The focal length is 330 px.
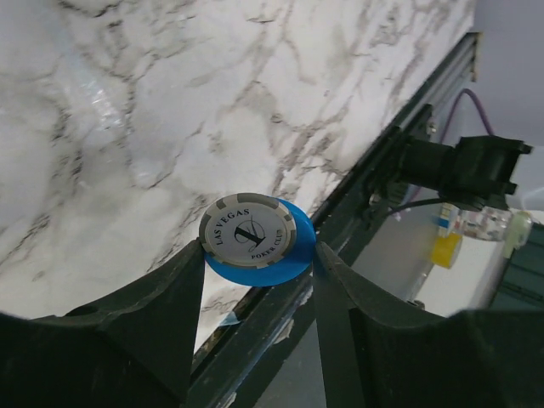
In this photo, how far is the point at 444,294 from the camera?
7.487ft

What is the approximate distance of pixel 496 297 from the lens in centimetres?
226.4

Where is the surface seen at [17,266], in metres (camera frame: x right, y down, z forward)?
(-0.123, 0.028, 0.158)

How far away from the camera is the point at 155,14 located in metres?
0.169

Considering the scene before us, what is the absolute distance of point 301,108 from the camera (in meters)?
0.283

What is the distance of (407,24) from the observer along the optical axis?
1.251ft

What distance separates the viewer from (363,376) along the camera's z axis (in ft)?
0.202

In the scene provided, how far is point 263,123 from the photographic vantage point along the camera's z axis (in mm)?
254

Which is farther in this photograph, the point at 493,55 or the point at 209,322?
the point at 493,55

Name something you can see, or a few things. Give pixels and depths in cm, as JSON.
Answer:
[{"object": "blue disc", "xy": [285, 263], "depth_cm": 14.8}]

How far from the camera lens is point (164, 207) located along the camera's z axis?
21.0 cm

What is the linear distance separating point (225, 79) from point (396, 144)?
0.304 meters

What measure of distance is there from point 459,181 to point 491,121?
1.237 feet

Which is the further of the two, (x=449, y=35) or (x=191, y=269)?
(x=449, y=35)

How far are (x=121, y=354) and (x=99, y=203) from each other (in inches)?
5.43

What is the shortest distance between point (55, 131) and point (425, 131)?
0.497 m

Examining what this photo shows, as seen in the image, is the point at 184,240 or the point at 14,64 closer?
the point at 14,64

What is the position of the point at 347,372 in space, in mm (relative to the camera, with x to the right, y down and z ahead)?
(16, 36, 73)
